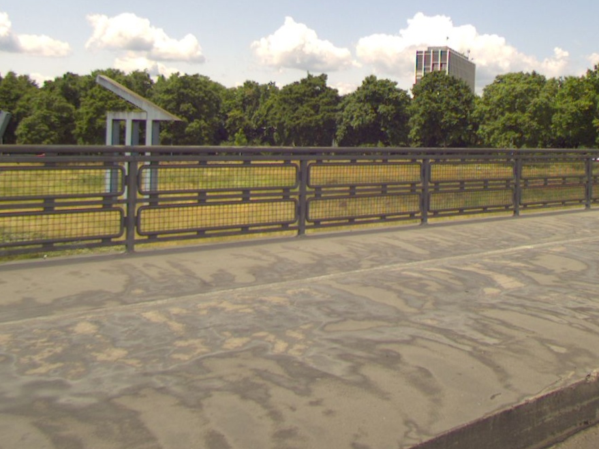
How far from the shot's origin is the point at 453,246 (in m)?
7.82

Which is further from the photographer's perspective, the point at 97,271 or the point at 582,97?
the point at 582,97

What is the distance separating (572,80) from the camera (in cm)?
7687

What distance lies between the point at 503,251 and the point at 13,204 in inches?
199

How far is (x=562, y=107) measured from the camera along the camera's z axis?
77.1 meters

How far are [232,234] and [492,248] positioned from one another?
296 centimetres

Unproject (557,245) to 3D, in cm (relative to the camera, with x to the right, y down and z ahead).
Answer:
(307, 23, 806)

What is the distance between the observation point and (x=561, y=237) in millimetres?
8644

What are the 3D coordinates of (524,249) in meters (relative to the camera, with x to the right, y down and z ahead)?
(2.55, 0.26, 7.70)

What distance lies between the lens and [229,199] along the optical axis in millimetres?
7525

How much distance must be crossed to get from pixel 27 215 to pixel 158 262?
33.7 m

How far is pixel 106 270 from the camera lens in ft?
124

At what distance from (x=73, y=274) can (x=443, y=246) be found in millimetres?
33906

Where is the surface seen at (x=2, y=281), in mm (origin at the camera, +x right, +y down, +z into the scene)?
(-15763, 2821, 36794)

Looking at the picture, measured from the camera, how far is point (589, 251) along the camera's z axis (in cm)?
771

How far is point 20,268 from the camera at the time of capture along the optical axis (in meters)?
39.2

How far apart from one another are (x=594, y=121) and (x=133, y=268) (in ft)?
197

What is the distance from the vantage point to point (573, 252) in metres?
7.62

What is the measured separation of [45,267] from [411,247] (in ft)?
112
